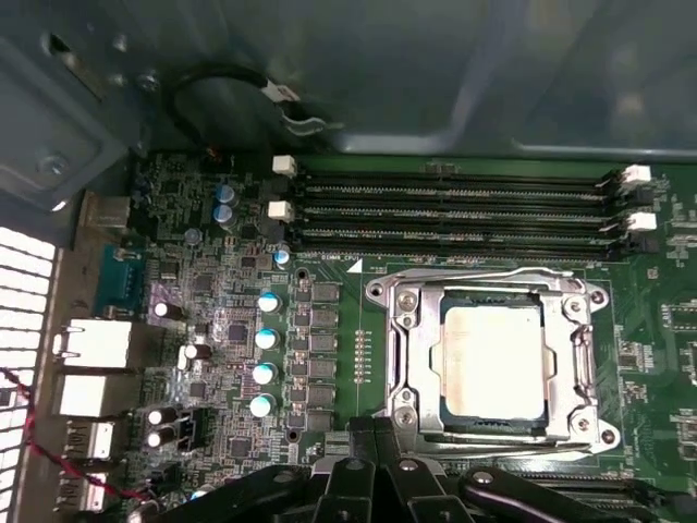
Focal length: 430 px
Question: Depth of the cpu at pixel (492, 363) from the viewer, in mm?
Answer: About 170 millimetres from the camera.

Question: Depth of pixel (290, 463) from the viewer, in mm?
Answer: About 173 millimetres from the camera.

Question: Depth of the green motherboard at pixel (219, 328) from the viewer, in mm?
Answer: About 183 millimetres from the camera.

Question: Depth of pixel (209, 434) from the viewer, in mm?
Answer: About 174 millimetres from the camera.

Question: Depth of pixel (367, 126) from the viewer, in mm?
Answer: About 184 millimetres from the camera.

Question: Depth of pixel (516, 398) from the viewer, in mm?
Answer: About 168 millimetres from the camera.

